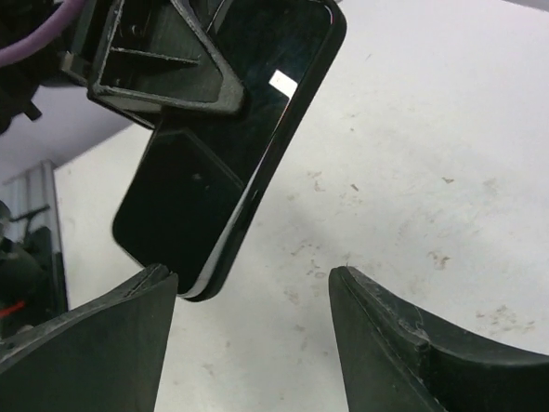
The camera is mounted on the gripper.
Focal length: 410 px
**Do you know how far the fingertips are from the phone seen at (211, 158)?**
6.4 cm.

